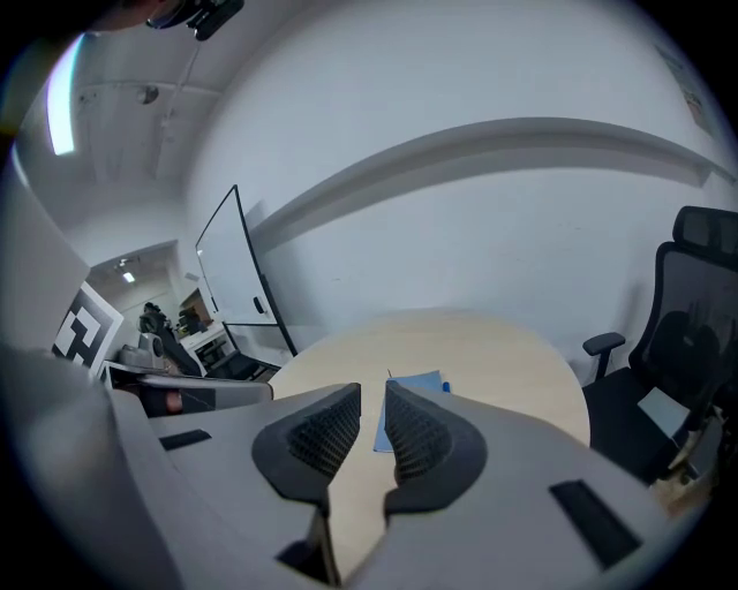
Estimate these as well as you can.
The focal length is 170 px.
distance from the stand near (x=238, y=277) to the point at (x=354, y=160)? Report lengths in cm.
I'd say 111.7 cm.
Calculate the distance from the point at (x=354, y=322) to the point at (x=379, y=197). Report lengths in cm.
~79.6 cm
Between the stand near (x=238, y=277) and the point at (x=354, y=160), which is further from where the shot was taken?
Probably the stand near (x=238, y=277).
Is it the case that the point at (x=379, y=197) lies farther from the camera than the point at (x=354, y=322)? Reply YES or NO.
NO.
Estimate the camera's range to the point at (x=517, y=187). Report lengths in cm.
The point at (x=517, y=187) sits about 56.0 cm away.
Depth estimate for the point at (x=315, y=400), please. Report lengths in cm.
The depth is 7.9 cm.
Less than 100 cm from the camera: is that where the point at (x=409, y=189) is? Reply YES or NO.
YES.
